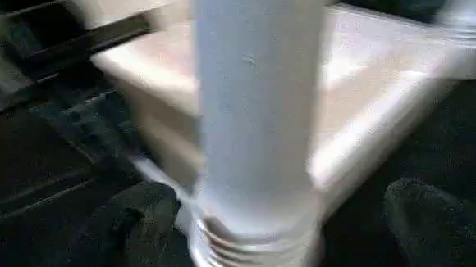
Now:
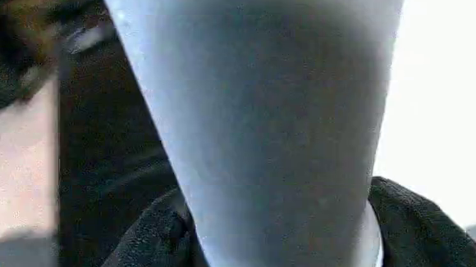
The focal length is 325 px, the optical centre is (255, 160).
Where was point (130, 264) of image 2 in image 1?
on the gripper
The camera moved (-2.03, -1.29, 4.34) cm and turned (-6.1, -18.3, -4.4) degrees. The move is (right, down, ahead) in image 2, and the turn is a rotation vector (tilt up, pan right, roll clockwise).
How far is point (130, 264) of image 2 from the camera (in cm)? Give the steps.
Same point in image 1: it moves with the camera, so can't triangulate
Depth by eye: about 6.6 cm
